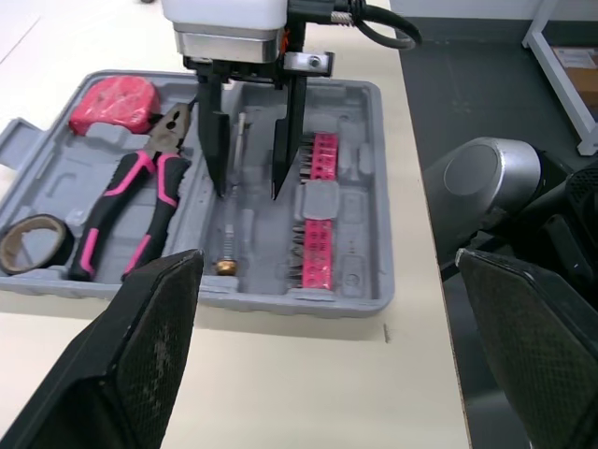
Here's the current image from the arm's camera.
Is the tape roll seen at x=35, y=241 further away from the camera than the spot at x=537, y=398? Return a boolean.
true
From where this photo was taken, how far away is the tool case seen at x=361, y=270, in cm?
22.0
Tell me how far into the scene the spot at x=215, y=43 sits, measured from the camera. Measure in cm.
14.7
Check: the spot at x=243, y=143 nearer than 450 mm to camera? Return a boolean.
true
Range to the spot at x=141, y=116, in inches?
11.1
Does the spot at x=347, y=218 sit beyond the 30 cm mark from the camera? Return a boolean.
false
